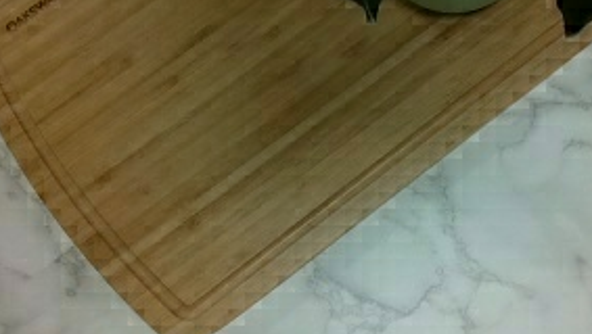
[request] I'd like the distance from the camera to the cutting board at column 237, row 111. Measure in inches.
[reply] The distance from the camera to the cutting board at column 237, row 111 is 17.0 in.
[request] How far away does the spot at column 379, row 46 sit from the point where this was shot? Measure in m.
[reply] In this image, the depth of the spot at column 379, row 46 is roughly 0.423 m.
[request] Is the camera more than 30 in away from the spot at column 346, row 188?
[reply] No.
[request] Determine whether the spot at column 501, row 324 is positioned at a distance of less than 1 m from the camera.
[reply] Yes.
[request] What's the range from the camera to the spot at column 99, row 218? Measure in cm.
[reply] From where the picture was taken, the spot at column 99, row 218 is about 43.6 cm away.
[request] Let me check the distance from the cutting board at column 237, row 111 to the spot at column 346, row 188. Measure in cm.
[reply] A straight line from the cutting board at column 237, row 111 to the spot at column 346, row 188 would be 8.8 cm long.
